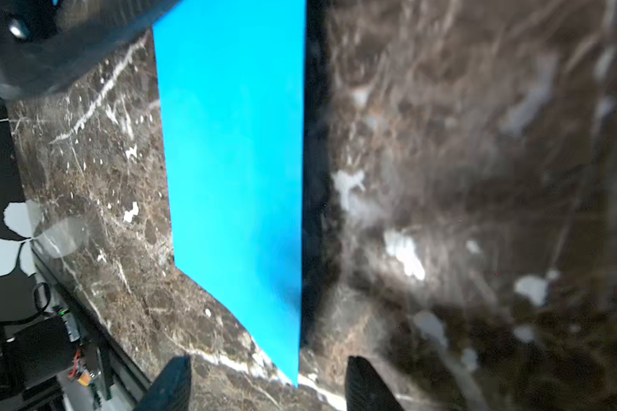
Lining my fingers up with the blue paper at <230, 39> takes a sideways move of 0.6 in to the left.
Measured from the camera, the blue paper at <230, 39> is 4.7 in away.
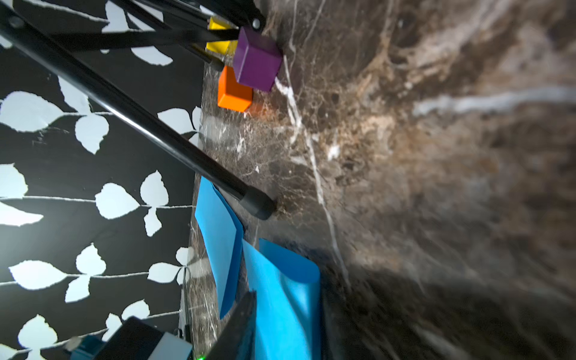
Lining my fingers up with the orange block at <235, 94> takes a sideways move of 2.0 in to the left.
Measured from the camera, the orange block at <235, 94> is 7.9 in away.
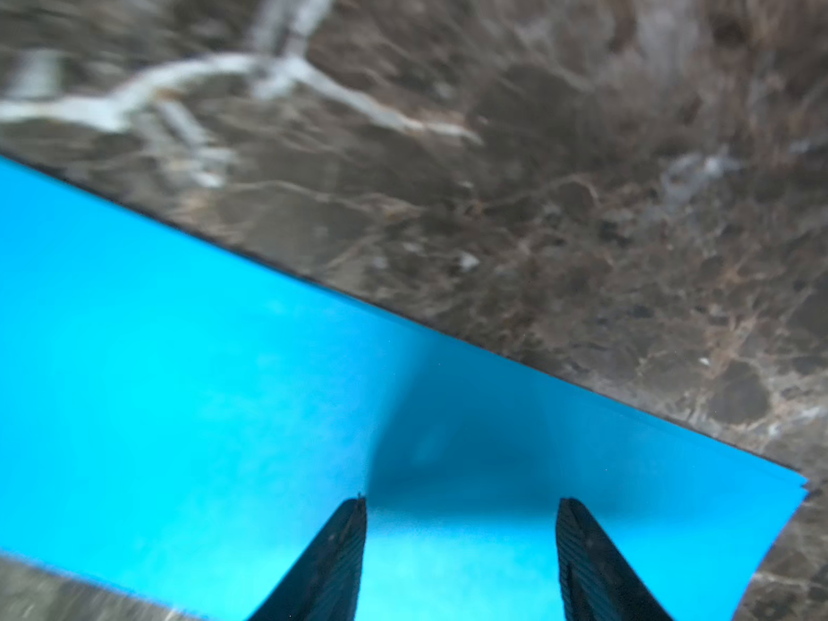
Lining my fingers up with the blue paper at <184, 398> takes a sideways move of 3.0 in to the left.
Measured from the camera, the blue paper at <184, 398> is 3.9 in away.
